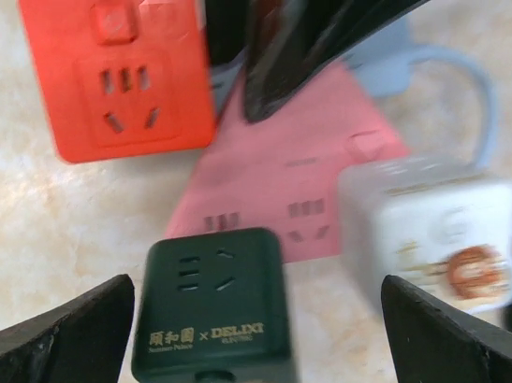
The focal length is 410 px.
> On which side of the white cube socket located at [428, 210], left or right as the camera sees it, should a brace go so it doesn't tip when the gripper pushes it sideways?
right
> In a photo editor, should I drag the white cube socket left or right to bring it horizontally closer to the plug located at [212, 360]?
left
